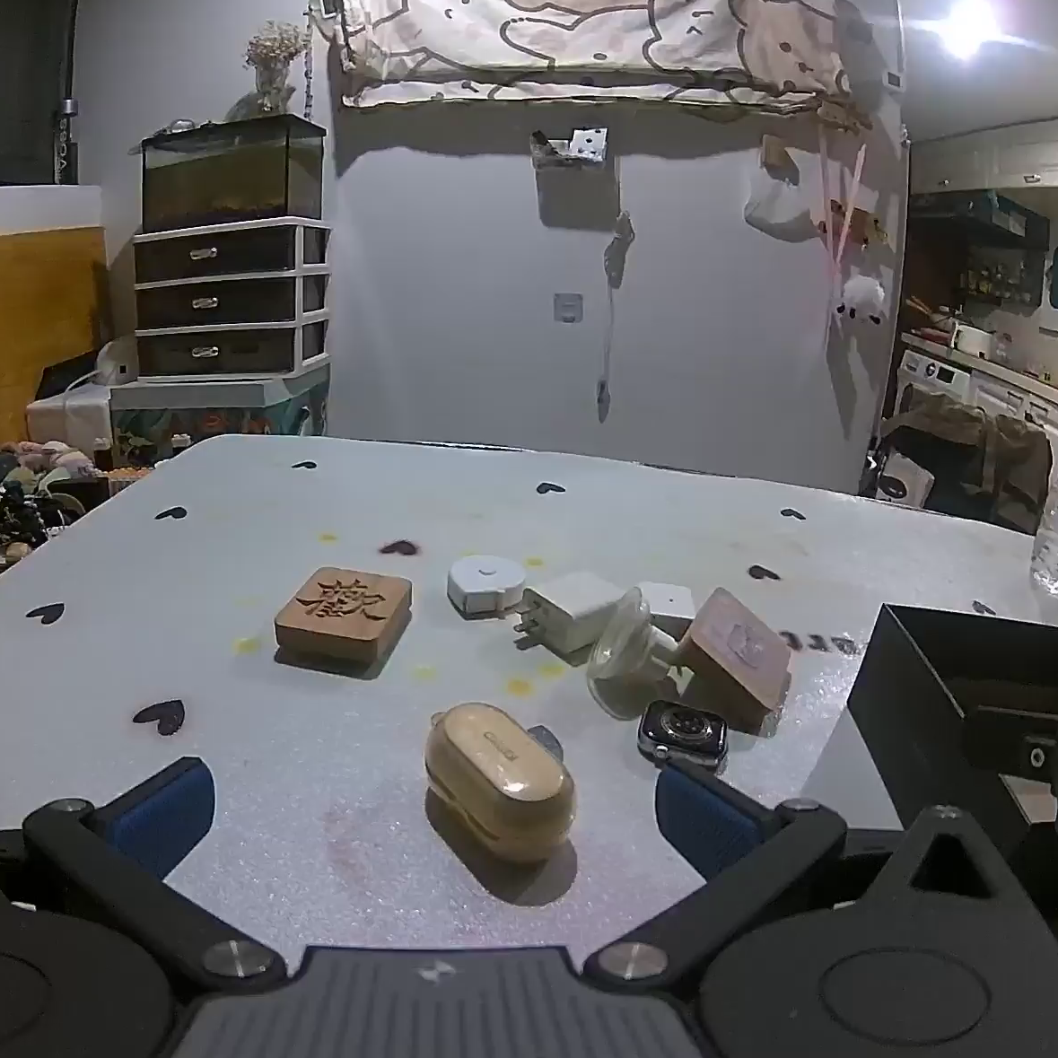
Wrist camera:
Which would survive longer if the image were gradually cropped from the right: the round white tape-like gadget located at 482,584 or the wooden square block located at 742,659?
The round white tape-like gadget.
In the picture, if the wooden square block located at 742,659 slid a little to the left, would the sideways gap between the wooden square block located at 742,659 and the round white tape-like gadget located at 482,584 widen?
No.
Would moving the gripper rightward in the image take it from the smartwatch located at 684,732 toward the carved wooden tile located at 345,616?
No.
